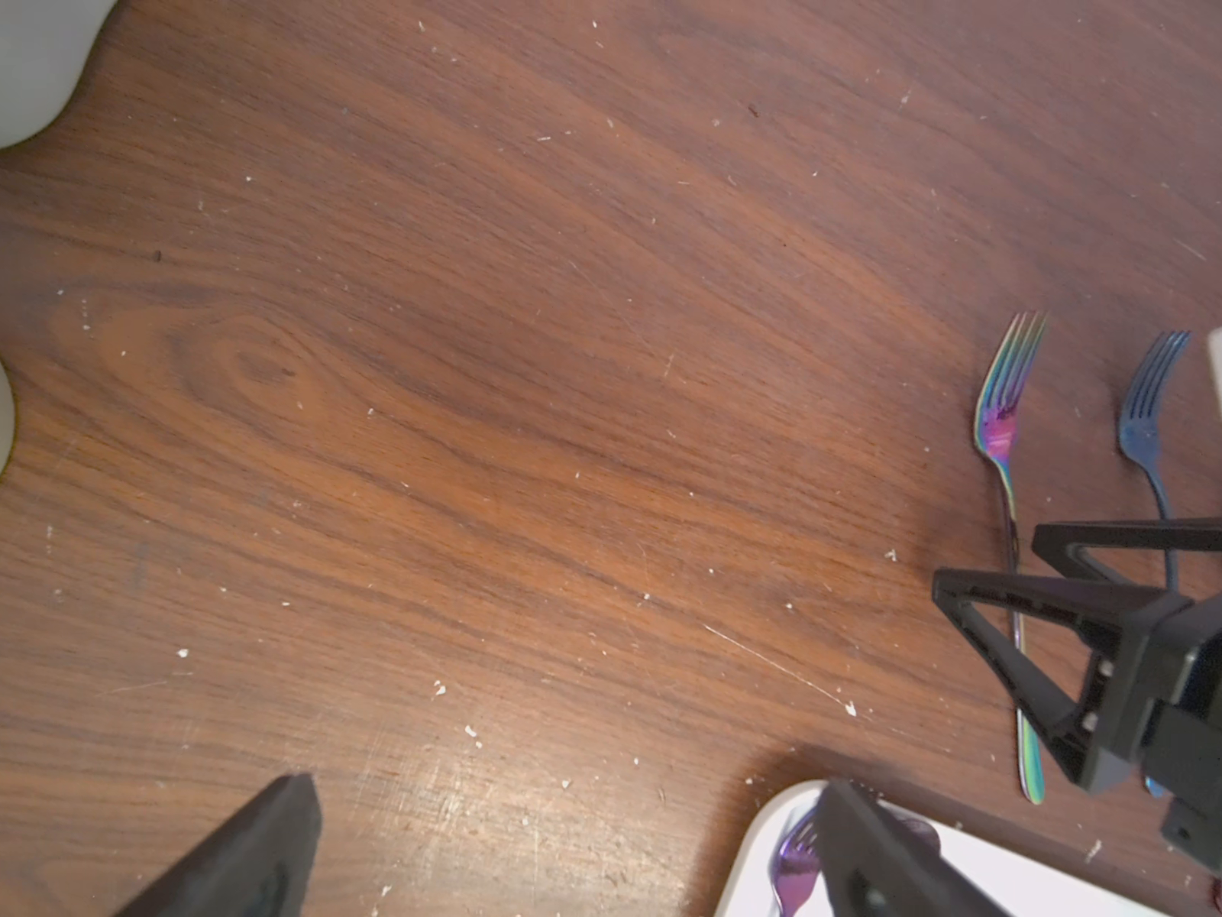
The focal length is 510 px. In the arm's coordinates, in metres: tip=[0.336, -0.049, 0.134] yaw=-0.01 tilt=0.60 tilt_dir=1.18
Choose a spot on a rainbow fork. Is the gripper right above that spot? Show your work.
Rainbow fork: at (995, 431)
Spot straight below the gripper: (489, 644)
Offset right in the image: about 0.254 m
Offset up in the image: about 0.092 m
Image right, in the arm's axes = (cos(yaw), sin(yaw)) = (cos(-0.01), sin(-0.01)) = (1.000, -0.010)
Image up, in the arm's axes = (-sin(yaw), cos(yaw)) = (0.010, 1.000)
Move = offset right * image right + offset up * image up = 0.254 * (1.000, -0.010) + 0.092 * (0.010, 1.000) = (0.255, 0.089) m
Goal = tip + move = (0.336, -0.049) + (0.255, 0.089) = (0.591, 0.040) m
Length of the move = sqrt(0.255^2 + 0.089^2) = 0.270 m
Lined up (within 0.02 m)? 0.270 >= 0.02, so no
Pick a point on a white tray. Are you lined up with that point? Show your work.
White tray: at (995, 876)
Spot straight below the gripper: (489, 644)
Offset right in the image: about 0.245 m
Offset up in the image: about -0.113 m
Image right, in the arm's axes = (cos(yaw), sin(yaw)) = (cos(-0.01), sin(-0.01)) = (1.000, -0.010)
Image up, in the arm's axes = (-sin(yaw), cos(yaw)) = (0.010, 1.000)
Move = offset right * image right + offset up * image up = 0.245 * (1.000, -0.010) + (-0.113) * (0.010, 1.000) = (0.244, -0.115) m
Goal = tip + move = (0.336, -0.049) + (0.244, -0.115) = (0.580, -0.164) m
Length of the move = sqrt(0.244^2 + (-0.115)^2) = 0.270 m
Lined up (within 0.02 m)? 0.270 >= 0.02, so no
